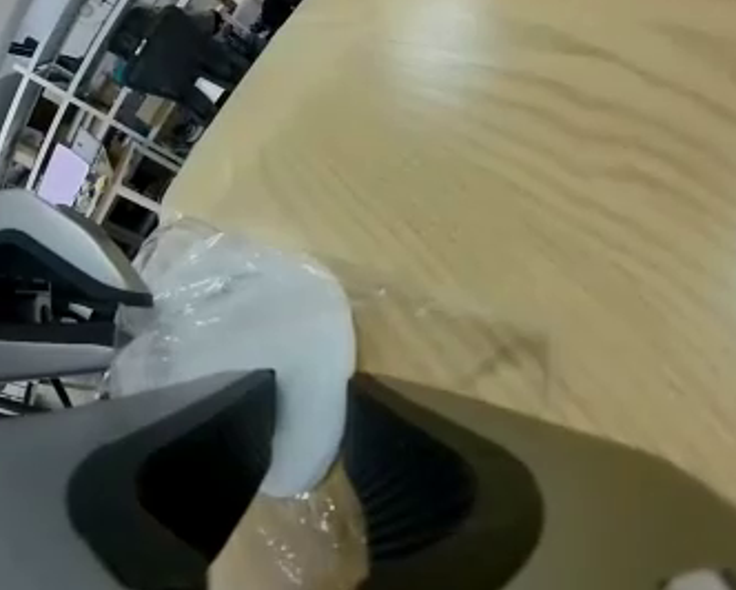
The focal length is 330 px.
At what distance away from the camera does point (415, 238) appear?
130 mm

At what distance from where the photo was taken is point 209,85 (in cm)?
144.9

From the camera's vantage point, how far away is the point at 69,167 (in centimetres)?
197.9

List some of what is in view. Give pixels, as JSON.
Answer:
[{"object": "footwear", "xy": [251, 320]}, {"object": "clear plastic bag", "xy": [300, 551]}]

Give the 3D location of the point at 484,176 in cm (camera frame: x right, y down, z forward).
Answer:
(4.4, -4.1, 11.6)

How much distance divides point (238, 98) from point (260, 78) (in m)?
0.054

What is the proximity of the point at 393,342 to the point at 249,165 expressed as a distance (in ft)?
0.712

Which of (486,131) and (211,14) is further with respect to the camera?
(211,14)

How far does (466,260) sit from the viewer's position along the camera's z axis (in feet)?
0.373

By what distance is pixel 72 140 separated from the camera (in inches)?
77.36

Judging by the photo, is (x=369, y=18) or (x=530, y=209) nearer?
(x=530, y=209)

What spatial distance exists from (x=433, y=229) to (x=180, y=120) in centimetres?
366.9

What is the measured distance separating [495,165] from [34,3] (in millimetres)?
4691

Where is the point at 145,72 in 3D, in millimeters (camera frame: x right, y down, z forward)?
(-1137, -1102, 1220)

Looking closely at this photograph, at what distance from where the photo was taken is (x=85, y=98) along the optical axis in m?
2.001

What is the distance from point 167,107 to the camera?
228.5 centimetres

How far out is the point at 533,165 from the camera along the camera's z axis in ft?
0.343

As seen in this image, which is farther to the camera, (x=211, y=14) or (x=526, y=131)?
(x=211, y=14)
